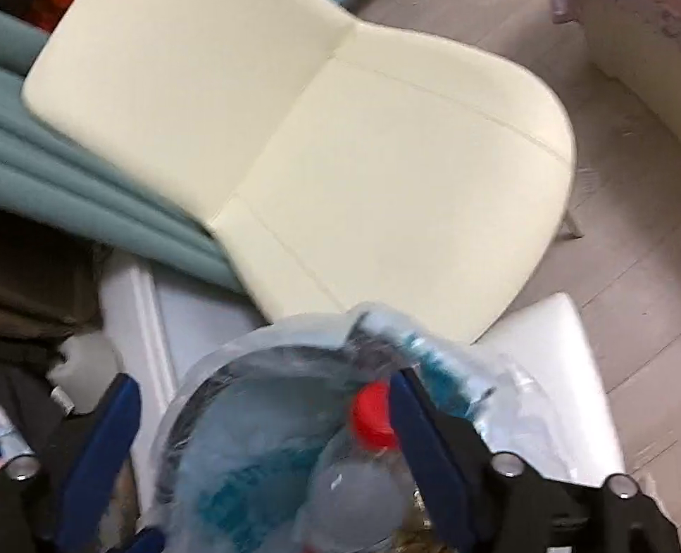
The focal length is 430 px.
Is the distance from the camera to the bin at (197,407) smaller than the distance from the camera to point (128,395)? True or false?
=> False.
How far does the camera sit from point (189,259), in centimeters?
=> Around 56.5 centimeters.
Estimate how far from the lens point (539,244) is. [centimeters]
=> Around 42.3 centimeters.
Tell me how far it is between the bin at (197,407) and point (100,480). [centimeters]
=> Around 19.2 centimeters.
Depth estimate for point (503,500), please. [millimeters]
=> Around 70 millimeters.
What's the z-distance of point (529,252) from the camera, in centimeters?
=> Around 42.3 centimeters.
